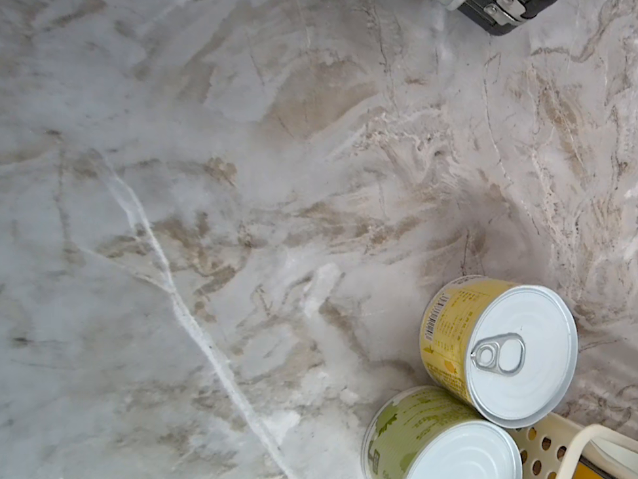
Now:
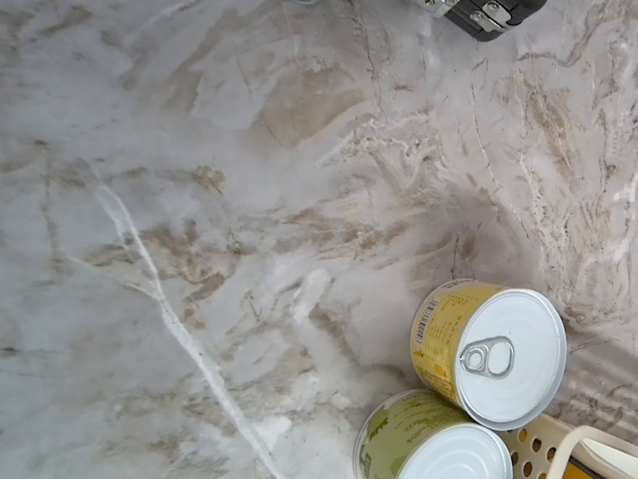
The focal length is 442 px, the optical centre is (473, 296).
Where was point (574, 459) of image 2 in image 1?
[585, 458]
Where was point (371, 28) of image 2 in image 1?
[383, 21]
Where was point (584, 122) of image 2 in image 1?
[596, 119]
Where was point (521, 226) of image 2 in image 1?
[531, 223]
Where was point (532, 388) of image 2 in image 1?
[542, 386]
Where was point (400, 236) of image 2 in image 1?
[411, 231]
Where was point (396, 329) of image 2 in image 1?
[406, 325]
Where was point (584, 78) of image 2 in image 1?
[597, 74]
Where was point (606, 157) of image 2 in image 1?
[618, 154]
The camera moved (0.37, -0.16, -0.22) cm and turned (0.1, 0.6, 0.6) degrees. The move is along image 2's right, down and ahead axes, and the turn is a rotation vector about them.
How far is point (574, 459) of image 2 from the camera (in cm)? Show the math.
Same point in image 1: (585, 458)
Lens distortion: small, but non-square pixels can throw off triangulation
Depth ≈ 28.0 cm
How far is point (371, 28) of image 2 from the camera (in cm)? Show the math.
Same point in image 1: (383, 21)
Lens distortion: small, but non-square pixels can throw off triangulation
Depth ≈ 24.3 cm
